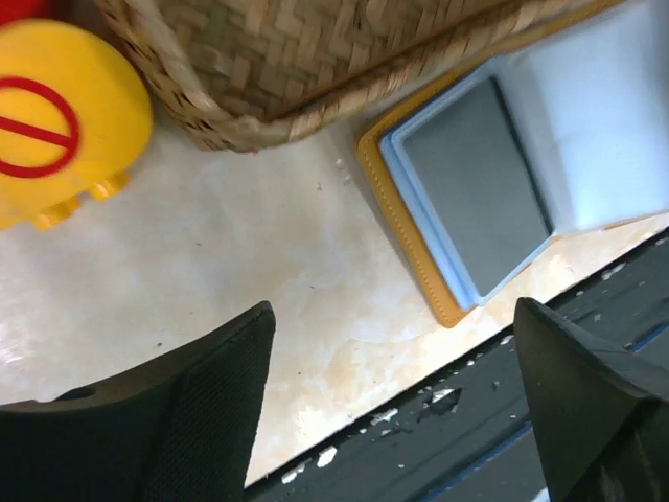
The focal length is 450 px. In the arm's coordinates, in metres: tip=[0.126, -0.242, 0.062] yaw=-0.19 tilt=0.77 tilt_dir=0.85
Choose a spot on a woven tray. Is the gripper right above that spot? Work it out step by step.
Woven tray: pixel (261, 68)
Going straight down, the gripper lands at: (347, 274)
Offset right in the image: about -0.031 m
Offset up in the image: about 0.078 m
Image right, in the arm's axes = (cos(yaw), sin(yaw)) = (cos(-0.19), sin(-0.19)) = (0.982, -0.189)
Image up, in the arm's axes = (-sin(yaw), cos(yaw)) = (0.189, 0.982)
Move = offset right * image right + offset up * image up = -0.031 * (0.982, -0.189) + 0.078 * (0.189, 0.982) = (-0.016, 0.082) m
New position = tip + move = (0.126, -0.242) + (-0.016, 0.082) = (0.110, -0.160) m
Length of the move = sqrt((-0.016)^2 + 0.082^2) = 0.084 m
Lined up (within 0.02 m)? 0.084 >= 0.02, so no
